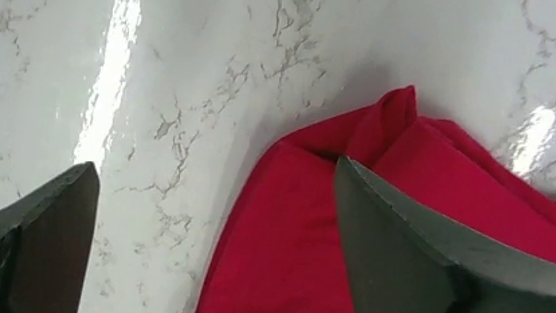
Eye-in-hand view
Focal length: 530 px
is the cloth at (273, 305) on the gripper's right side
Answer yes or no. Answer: Yes
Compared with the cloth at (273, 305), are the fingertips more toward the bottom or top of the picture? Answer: The fingertips are nearer the top of the picture than the cloth at (273, 305).
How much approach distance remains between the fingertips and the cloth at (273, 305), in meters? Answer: Roughly 0.022 m ahead of the tips.
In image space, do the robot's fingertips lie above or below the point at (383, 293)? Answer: In the photo, the robot's fingertips are above the point at (383, 293).
